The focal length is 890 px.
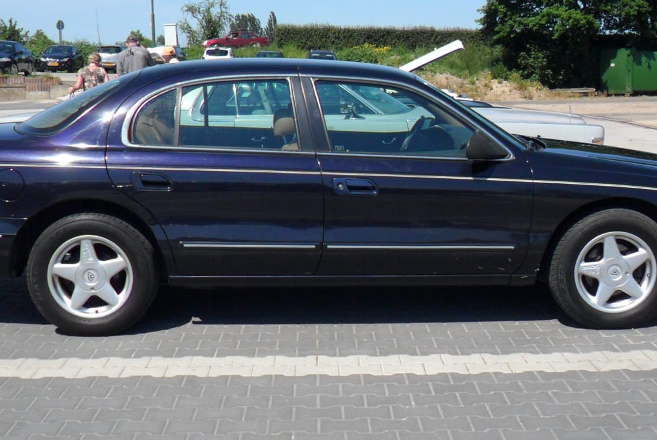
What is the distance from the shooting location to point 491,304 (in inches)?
234

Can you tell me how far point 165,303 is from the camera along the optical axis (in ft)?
19.6

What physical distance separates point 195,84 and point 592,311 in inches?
108

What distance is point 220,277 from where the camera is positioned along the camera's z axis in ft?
17.1

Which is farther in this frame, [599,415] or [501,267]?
[501,267]

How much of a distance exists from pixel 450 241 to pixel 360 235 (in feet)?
1.76

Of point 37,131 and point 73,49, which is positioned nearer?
point 37,131

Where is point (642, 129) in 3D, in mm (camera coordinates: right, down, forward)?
(7394, -2133, 20924)

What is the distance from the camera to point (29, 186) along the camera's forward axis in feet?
16.6

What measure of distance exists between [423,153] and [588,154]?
1.10 meters

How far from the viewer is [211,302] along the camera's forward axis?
600 centimetres

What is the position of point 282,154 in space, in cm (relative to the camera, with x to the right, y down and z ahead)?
(-27, -38, 515)

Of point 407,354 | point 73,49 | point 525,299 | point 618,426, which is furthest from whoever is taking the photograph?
point 73,49

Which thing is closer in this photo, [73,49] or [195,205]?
[195,205]

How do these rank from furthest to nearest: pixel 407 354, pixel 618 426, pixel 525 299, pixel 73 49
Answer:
pixel 73 49 > pixel 525 299 > pixel 407 354 > pixel 618 426

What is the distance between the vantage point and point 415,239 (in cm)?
518

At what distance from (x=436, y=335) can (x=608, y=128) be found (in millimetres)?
17147

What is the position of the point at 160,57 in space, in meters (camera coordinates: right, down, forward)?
(-4.21, -4.06, 22.22)

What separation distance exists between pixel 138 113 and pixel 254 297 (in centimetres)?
160

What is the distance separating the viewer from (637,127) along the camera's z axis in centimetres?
2152

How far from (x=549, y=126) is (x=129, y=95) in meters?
5.04

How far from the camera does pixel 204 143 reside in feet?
17.0

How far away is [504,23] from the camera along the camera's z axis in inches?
1619
